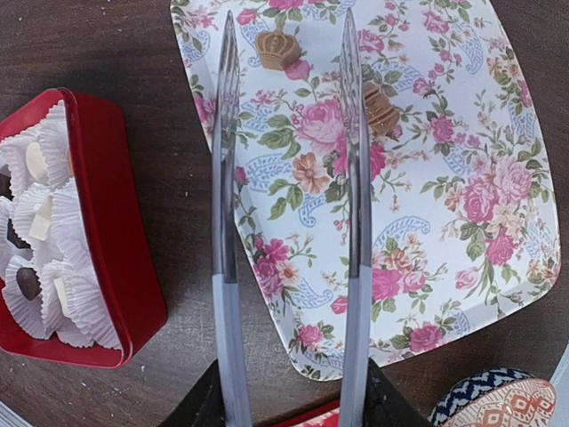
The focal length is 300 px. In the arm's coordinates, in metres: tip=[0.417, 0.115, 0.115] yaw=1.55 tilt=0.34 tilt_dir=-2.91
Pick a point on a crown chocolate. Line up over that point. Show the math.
Crown chocolate: pixel (277, 49)
Spot straight below the gripper: (306, 282)
Error right in the picture ≈ -0.013 m
Error up in the picture ≈ 0.143 m
Picture right, in the arm's axes = (cos(yaw), sin(yaw)) = (cos(1.55), sin(1.55)) = (0.021, 1.000)
Picture up, in the arm's axes = (-sin(yaw), cos(yaw)) = (-1.000, 0.021)
Move = error right * picture right + error up * picture up = -0.013 * (0.021, 1.000) + 0.143 * (-1.000, 0.021) = (-0.143, -0.010) m
Target = tip + move = (0.417, 0.115) + (-0.143, -0.010) = (0.274, 0.105) m
Length of the move = sqrt((-0.143)^2 + (-0.010)^2) = 0.143 m
Already lined up (within 0.02 m)? 0.143 >= 0.02, so no
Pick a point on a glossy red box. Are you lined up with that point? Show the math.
Glossy red box: pixel (108, 231)
Spot straight below the gripper: (306, 282)
Error right in the picture ≈ -0.115 m
Error up in the picture ≈ 0.039 m
Picture right, in the arm's axes = (cos(yaw), sin(yaw)) = (cos(1.55), sin(1.55)) = (0.021, 1.000)
Picture up, in the arm's axes = (-sin(yaw), cos(yaw)) = (-1.000, 0.021)
Move = error right * picture right + error up * picture up = -0.115 * (0.021, 1.000) + 0.039 * (-1.000, 0.021) = (-0.041, -0.114) m
Target = tip + move = (0.417, 0.115) + (-0.041, -0.114) = (0.376, 0.001) m
Length of the move = sqrt((-0.041)^2 + (-0.114)^2) = 0.121 m
Lined up (within 0.02 m)? 0.121 >= 0.02, so no
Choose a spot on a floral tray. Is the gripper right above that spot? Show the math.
Floral tray: pixel (462, 231)
Spot straight below the gripper: (306, 282)
Error right in the picture ≈ 0.105 m
Error up in the picture ≈ 0.032 m
Picture right, in the arm's axes = (cos(yaw), sin(yaw)) = (cos(1.55), sin(1.55)) = (0.021, 1.000)
Picture up, in the arm's axes = (-sin(yaw), cos(yaw)) = (-1.000, 0.021)
Move = error right * picture right + error up * picture up = 0.105 * (0.021, 1.000) + 0.032 * (-1.000, 0.021) = (-0.030, 0.106) m
Target = tip + move = (0.417, 0.115) + (-0.030, 0.106) = (0.387, 0.221) m
Length of the move = sqrt((-0.030)^2 + 0.106^2) = 0.110 m
Lined up (within 0.02 m)? 0.110 >= 0.02, so no
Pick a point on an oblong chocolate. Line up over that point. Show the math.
Oblong chocolate: pixel (384, 108)
Spot straight below the gripper: (306, 282)
Error right in the picture ≈ 0.047 m
Error up in the picture ≈ 0.105 m
Picture right, in the arm's axes = (cos(yaw), sin(yaw)) = (cos(1.55), sin(1.55)) = (0.021, 1.000)
Picture up, in the arm's axes = (-sin(yaw), cos(yaw)) = (-1.000, 0.021)
Move = error right * picture right + error up * picture up = 0.047 * (0.021, 1.000) + 0.105 * (-1.000, 0.021) = (-0.104, 0.049) m
Target = tip + move = (0.417, 0.115) + (-0.104, 0.049) = (0.313, 0.164) m
Length of the move = sqrt((-0.104)^2 + 0.049^2) = 0.115 m
Already lined up (within 0.02 m)? 0.115 >= 0.02, so no
